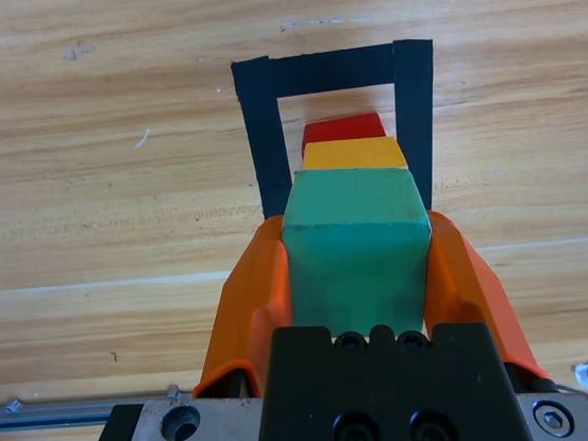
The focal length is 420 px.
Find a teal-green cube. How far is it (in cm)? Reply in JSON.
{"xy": [355, 223], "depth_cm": 11.4}
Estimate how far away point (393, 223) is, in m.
0.113
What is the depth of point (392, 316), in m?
0.127
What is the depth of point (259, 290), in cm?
9.8
